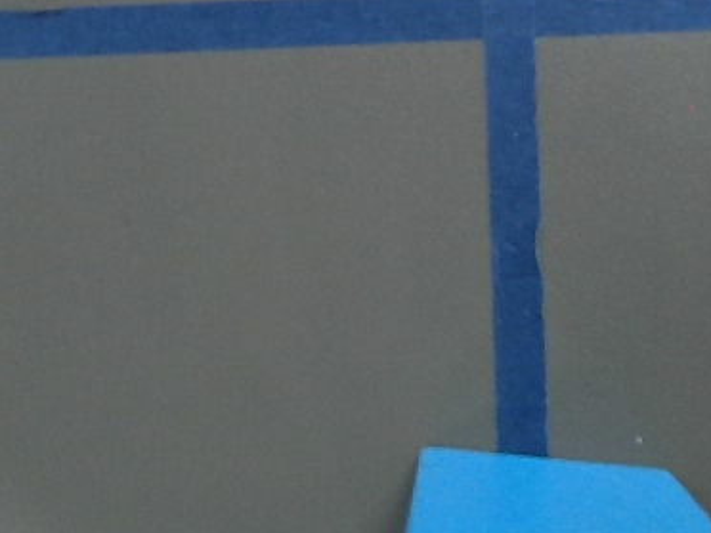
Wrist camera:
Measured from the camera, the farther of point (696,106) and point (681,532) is point (696,106).
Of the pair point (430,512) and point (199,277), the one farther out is point (199,277).
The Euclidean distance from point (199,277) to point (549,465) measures 77 millimeters.
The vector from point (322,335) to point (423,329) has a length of 20 millimeters.
